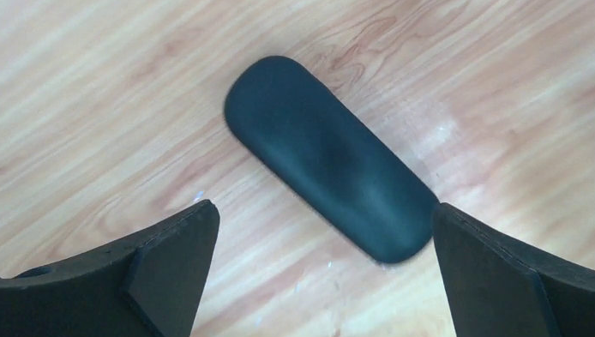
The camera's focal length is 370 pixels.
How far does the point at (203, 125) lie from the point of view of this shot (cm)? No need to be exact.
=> 26 cm
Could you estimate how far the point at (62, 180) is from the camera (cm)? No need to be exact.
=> 27 cm
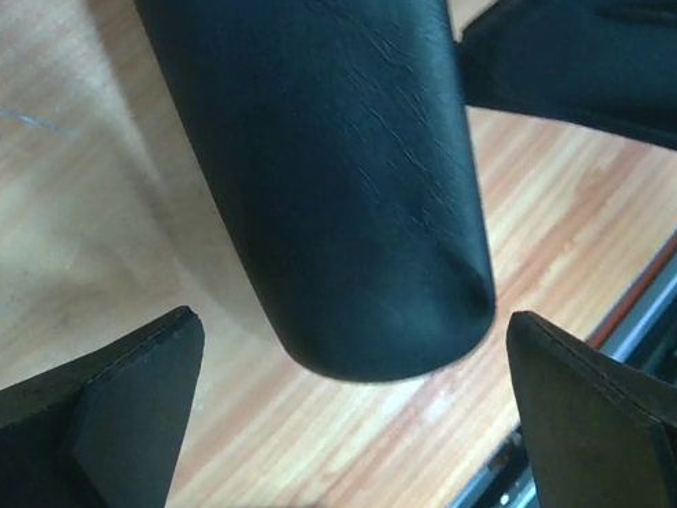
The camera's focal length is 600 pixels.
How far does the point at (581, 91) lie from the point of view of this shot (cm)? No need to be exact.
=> 12 cm
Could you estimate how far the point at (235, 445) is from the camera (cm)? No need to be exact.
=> 19 cm
